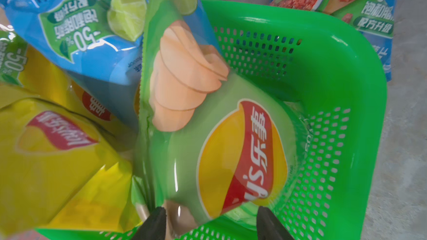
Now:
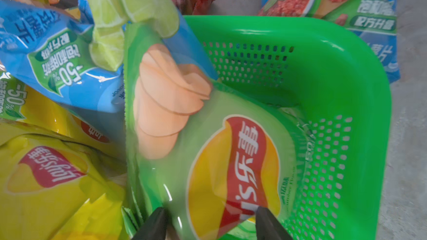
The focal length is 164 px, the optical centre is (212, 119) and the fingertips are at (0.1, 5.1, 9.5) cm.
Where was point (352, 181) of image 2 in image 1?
[346, 171]
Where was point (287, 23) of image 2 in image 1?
[298, 15]
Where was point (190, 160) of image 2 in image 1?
[204, 136]
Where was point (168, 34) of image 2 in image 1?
[187, 12]
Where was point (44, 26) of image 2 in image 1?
out of view
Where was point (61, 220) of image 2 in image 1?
[78, 183]
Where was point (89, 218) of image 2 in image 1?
[98, 188]
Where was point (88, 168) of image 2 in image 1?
[99, 138]
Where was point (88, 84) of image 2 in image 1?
[103, 52]
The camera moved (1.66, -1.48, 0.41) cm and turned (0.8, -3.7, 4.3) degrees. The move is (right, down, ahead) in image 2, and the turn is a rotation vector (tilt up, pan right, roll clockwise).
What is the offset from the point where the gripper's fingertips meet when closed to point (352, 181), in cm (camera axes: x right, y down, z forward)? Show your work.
Match in image 1: (346, 171)
Lens distortion: small
Without the rotation = (346, 171) rotated by (-0.8, 3.7, -4.3) degrees = (369, 165)
Disparity in x = 369 − 352 = 17 px
Pixels from centre = 369 − 212 = 157 px
Depth = (focal length × move right − pixels from centre × move ahead) / disparity = (164 × 1.66 − 157 × 0.41) / 17 = (272.24 − 64.37) / 17 = 207.87 / 17 = 12.2 cm
Right of the camera ≈ 10.5 cm
Down from the camera ≈ 4.3 cm
From the fingertips = (right, down, depth) − fingertips = (10.5, 4.3, 12.2) − (0.1, 5.1, 9.5) = (10.4, -0.8, 2.7) cm
Between the fingers? no
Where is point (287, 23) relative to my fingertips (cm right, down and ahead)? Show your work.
Match in image 1: (298, 15)
Lens distortion: small
Without the rotation = (298, 15) rotated by (-0.8, 3.7, -4.3) degrees = (303, 8)
Disparity in x = 303 − 287 = 16 px
Pixels from centre = 303 − 212 = 91 px
Depth = (focal length × move right − pixels from centre × move ahead) / disparity = (164 × 1.66 − 91 × 0.41) / 16 = (272.24 − 37.31) / 16 = 234.93 / 16 = 14.7 cm
Right of the camera ≈ 6.8 cm
Down from the camera ≈ -8.1 cm
From the fingertips = (right, down, depth) − fingertips = (6.8, -8.1, 14.7) − (0.1, 5.1, 9.5) = (6.7, -13.2, 5.2) cm
Between the fingers? no
